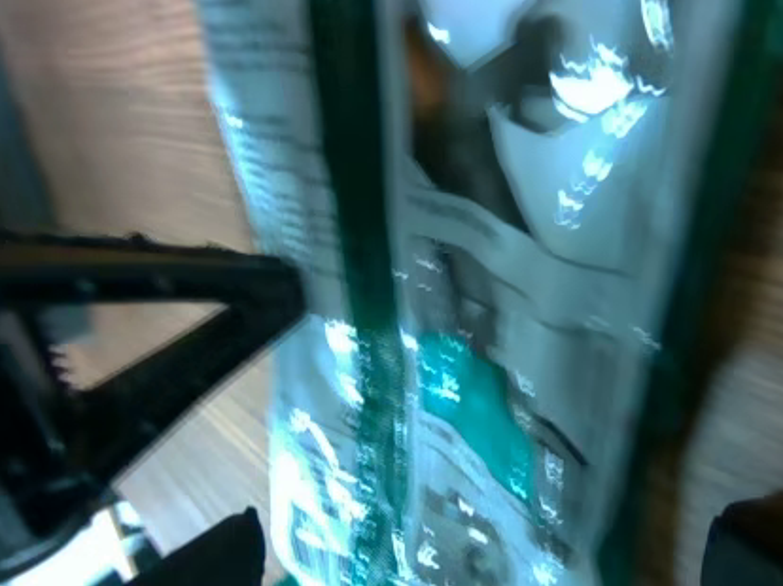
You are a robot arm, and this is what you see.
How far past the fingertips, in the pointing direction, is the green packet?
Close to 2.6 cm.
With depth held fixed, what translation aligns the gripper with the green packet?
You'd go 0.1 cm right and 5.7 cm up.
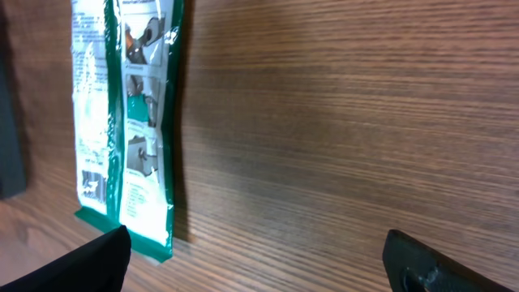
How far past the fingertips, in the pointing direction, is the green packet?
Close to 15.8 cm.
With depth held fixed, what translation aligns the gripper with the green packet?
You'd go 11.1 cm left and 5.4 cm up.
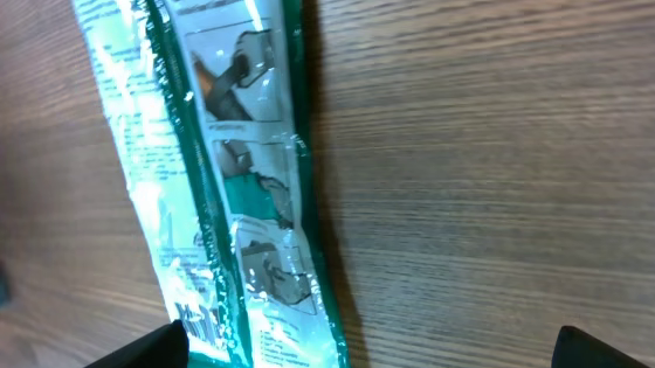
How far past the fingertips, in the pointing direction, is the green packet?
Close to 10.4 cm.
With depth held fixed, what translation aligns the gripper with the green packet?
You'd go 7.7 cm left and 6.3 cm up.
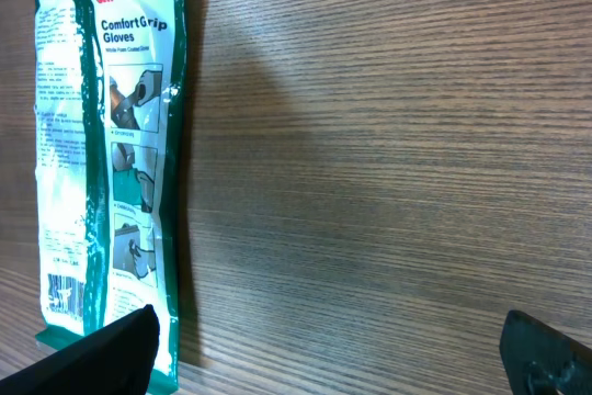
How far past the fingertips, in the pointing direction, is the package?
Close to 16.0 cm.
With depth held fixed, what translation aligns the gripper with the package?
You'd go 13.4 cm left and 6.8 cm up.
